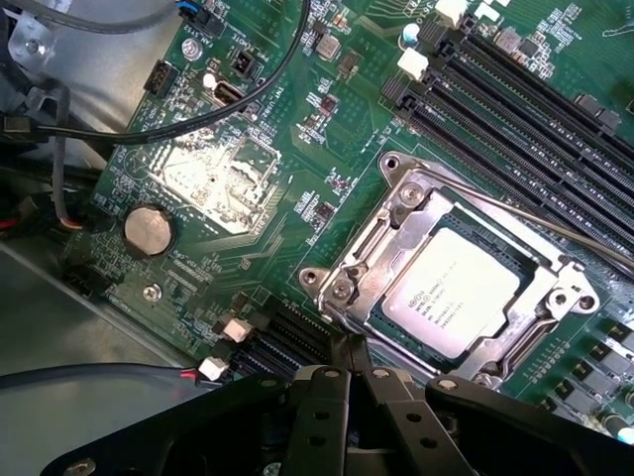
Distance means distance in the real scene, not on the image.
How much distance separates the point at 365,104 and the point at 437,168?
3.6cm

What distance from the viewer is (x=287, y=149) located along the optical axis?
15.1cm

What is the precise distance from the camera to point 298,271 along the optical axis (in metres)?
0.16

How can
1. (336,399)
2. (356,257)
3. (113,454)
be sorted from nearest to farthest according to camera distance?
(113,454)
(336,399)
(356,257)

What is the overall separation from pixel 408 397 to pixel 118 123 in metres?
0.16

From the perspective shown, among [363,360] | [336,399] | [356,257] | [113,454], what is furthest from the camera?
[356,257]

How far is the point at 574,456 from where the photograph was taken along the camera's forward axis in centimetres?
7.4

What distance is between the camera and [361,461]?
0.257ft

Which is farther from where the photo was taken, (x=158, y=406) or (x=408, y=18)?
(x=158, y=406)

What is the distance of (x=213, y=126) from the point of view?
0.15 m

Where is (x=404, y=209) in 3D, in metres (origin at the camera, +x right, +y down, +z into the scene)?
(0.033, -0.012, 0.146)

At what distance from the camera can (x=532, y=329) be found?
0.15 m

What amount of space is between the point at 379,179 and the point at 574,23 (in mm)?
84

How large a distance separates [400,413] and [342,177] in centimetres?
9.0

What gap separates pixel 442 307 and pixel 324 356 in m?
0.05

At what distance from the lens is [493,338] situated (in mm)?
150

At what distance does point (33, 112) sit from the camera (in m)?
0.17

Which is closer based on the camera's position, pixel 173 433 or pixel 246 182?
pixel 173 433

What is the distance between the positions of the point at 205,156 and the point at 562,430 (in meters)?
0.14

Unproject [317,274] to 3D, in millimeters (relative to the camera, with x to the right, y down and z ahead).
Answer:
(0, 13, 158)

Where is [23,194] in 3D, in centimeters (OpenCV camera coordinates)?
(-13.4, -2.2, 17.5)

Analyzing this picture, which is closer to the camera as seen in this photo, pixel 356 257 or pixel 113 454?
pixel 113 454

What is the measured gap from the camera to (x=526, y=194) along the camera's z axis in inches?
5.63
